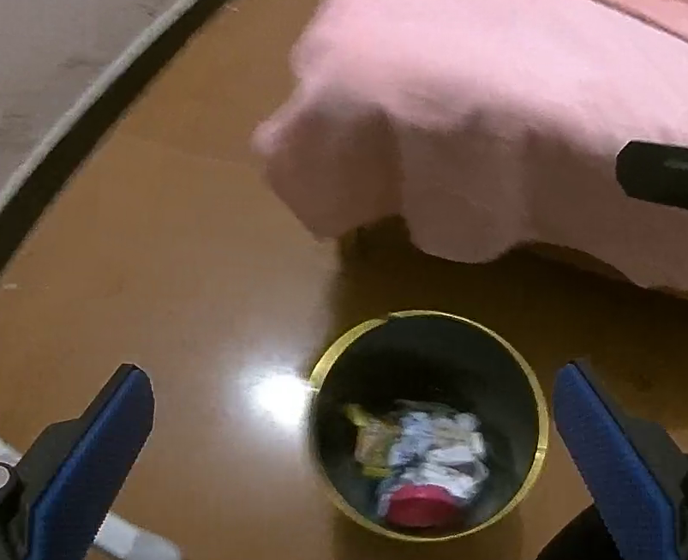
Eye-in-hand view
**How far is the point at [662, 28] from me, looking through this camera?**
0.632m.

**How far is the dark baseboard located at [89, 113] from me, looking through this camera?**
0.965m.

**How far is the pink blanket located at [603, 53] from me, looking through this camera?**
0.545m.

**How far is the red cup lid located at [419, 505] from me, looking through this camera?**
0.584m.

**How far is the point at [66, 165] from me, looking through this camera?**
0.948m.

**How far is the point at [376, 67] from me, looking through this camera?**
0.486m.

